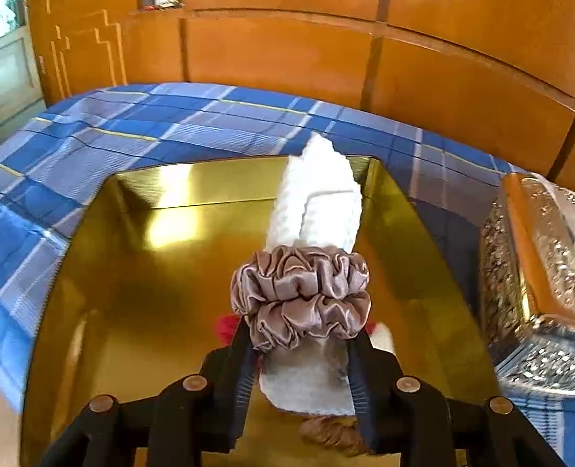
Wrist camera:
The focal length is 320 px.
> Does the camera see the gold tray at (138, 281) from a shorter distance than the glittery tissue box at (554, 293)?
No
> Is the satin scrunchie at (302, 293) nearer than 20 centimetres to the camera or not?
Yes
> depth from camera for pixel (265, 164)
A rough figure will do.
29 centimetres
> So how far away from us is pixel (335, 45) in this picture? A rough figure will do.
46 centimetres
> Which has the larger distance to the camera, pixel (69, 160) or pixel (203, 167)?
Pixel (69, 160)
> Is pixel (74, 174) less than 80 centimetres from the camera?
Yes
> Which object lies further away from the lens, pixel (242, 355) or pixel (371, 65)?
Pixel (371, 65)
